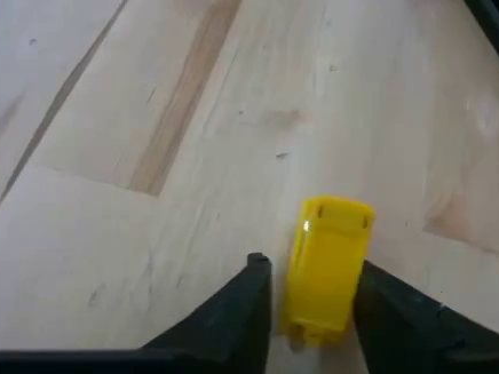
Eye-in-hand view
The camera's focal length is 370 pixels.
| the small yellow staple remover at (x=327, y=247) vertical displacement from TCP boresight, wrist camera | 1 cm up |
